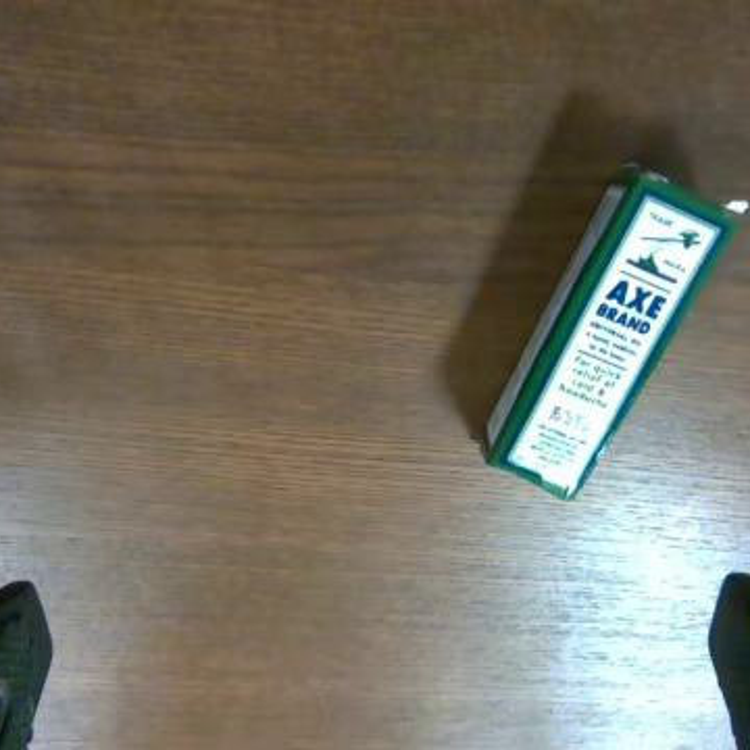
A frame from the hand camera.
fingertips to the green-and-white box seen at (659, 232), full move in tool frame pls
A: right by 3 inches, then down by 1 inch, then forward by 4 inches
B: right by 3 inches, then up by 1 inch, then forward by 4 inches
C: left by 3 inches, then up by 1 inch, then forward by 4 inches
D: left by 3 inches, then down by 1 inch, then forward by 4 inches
B
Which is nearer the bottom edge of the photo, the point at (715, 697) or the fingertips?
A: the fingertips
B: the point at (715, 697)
B
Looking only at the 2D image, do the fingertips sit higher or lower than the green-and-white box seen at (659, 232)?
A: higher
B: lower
B
